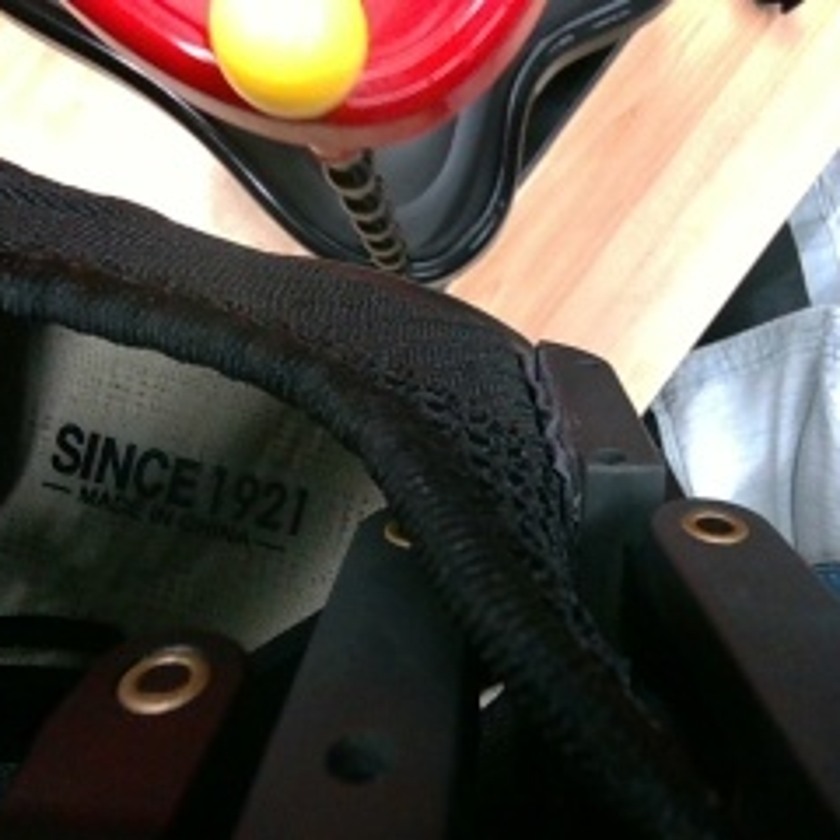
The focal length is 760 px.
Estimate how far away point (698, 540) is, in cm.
7.7
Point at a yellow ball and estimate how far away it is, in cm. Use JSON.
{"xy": [288, 43], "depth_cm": 14.3}
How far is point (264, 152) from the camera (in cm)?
38.1
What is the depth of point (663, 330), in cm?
49.0
